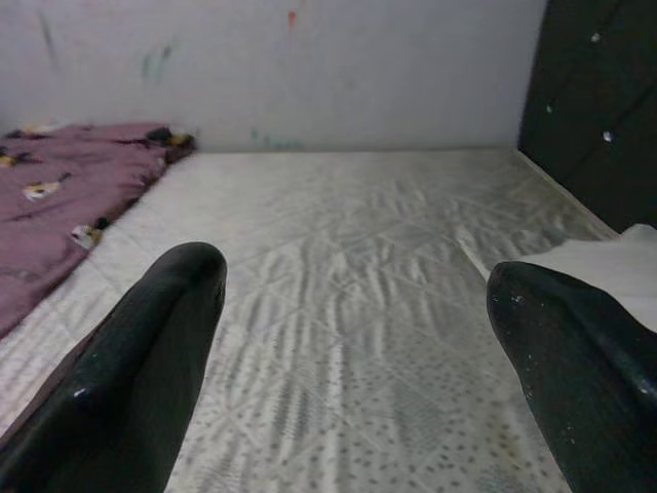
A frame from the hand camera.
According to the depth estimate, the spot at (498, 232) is 34.8 inches from the camera.
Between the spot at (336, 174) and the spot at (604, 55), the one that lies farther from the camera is the spot at (336, 174).
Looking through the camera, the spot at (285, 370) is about 22.6 inches away.
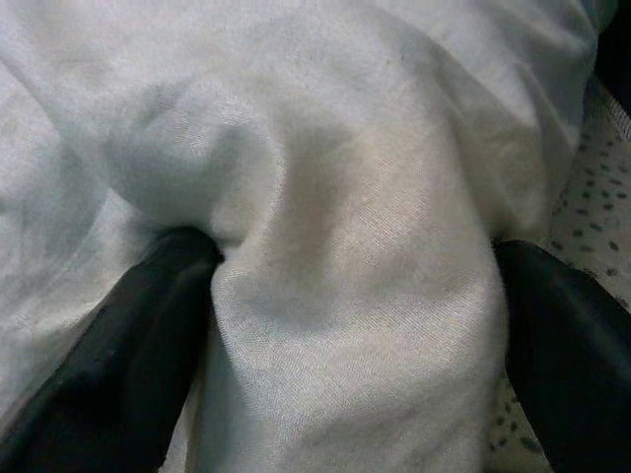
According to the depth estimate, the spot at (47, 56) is 3.2 inches from the camera.
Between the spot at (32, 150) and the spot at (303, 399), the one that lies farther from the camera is the spot at (32, 150).
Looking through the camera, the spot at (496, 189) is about 3.6 inches away.
